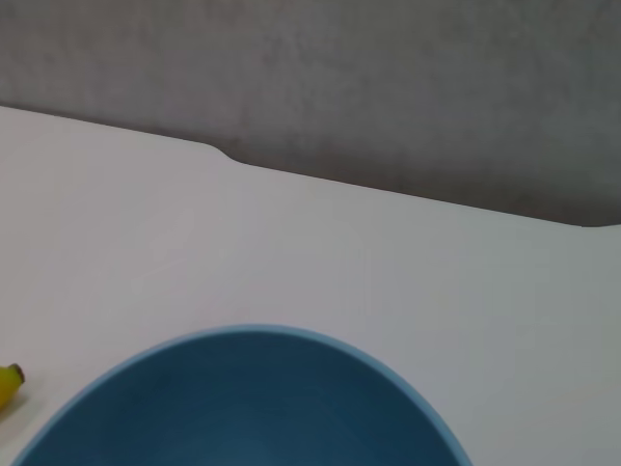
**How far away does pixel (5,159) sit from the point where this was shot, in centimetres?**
61.8 centimetres.

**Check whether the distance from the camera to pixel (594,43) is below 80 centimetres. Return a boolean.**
True

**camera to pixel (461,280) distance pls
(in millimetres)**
452 millimetres.

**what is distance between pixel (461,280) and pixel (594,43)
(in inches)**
7.9 inches.

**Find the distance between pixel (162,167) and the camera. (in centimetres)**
60.1 centimetres.

